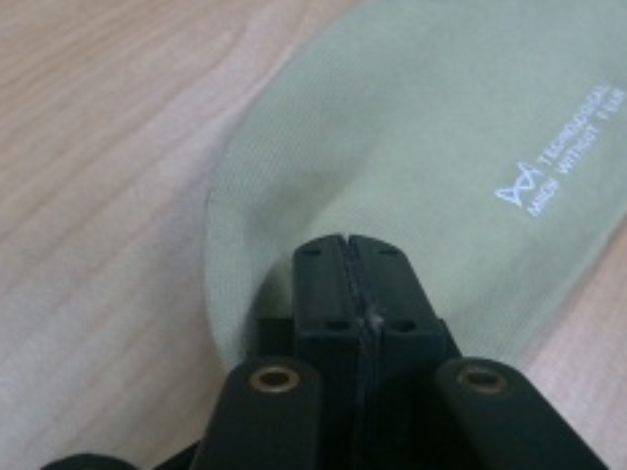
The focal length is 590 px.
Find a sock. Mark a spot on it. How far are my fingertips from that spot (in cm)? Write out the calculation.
Where the fingertips would meet: pixel (339, 306), depth ≈ 11.4 cm
Sock: pixel (455, 133), depth ≈ 12.9 cm
Forward = object depth − fingertip depth = 12.9 − 11.4 = 1.5 cm
Right of the fingertips ≈ 2.7 cm
Down from the fingertips ≈ -3.7 cm
Distance = √(forward² + right² + down²) = √(1.5² + 2.7² + (-3.7)²) = 4.8 cm
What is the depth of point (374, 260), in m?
0.092
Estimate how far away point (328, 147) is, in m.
0.108
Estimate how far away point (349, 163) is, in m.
0.109
